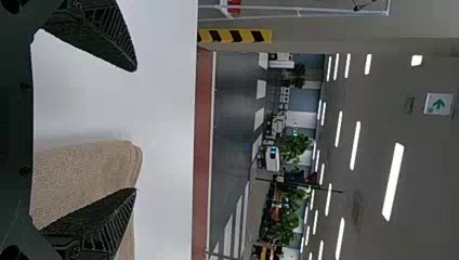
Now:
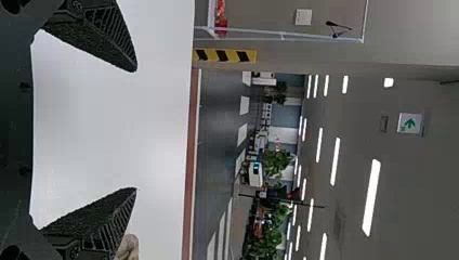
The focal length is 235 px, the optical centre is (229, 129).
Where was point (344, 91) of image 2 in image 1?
[367, 72]
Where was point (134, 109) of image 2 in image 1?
[134, 80]
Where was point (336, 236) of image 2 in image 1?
[353, 220]
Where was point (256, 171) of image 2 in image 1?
[273, 156]
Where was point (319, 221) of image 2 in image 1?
[337, 206]
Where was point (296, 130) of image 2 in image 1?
[314, 114]
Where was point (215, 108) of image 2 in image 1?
[232, 92]
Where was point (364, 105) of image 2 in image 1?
[388, 86]
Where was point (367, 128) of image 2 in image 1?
[390, 110]
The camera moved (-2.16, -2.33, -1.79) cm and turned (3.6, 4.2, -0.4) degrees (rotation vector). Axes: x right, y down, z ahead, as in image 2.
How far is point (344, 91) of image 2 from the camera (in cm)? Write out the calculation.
Match in image 1: (367, 72)
Lens distortion: small
With the camera's turn undone = (367, 72) rotated by (-3.6, -4.2, 0.4) degrees = (344, 90)
Disparity in y = 90 - 91 = -1 px, too small to triangulate
Depth by eye: about 594.1 cm
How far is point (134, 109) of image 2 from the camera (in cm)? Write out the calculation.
Match in image 1: (134, 80)
Lens distortion: small
With the camera's turn undone = (134, 80) rotated by (-3.6, -4.2, 0.4) degrees = (115, 93)
Disparity in x = 115 - 134 = -19 px
Pixels from centre = 115 - 229 = -114 px
Depth = (focal length * move right - pixels from centre * move ahead) / disparity = (235 * (-2.16) - (-114) * (-1.79)) / (-19) = (-507.6 - 204.06) / (-19) = -711.66 / (-19) = 37.5 cm
